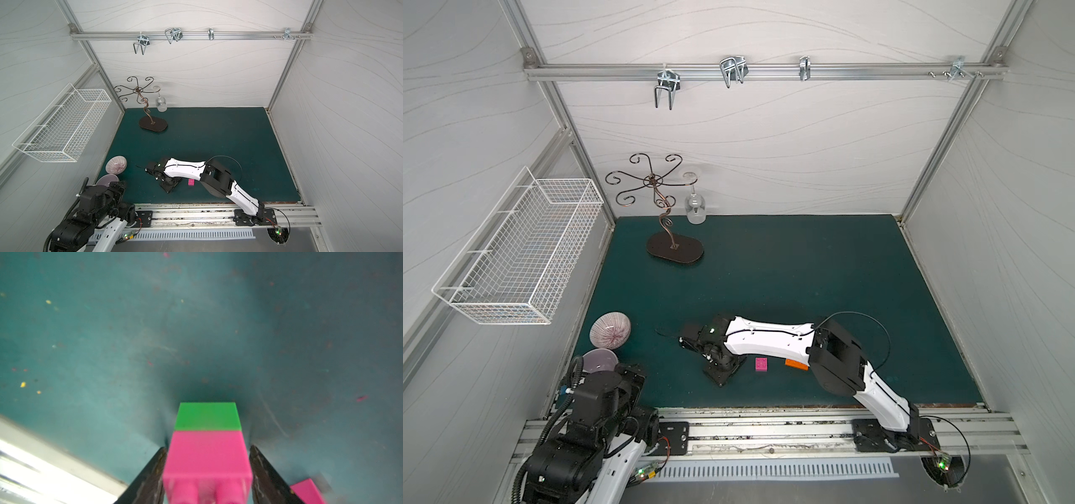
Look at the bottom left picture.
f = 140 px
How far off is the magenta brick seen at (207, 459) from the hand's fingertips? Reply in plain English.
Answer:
The straight-line distance between the gripper tips and the magenta brick seen at (207, 459) is 42 millimetres.
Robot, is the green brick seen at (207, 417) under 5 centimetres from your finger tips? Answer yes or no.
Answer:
Yes.
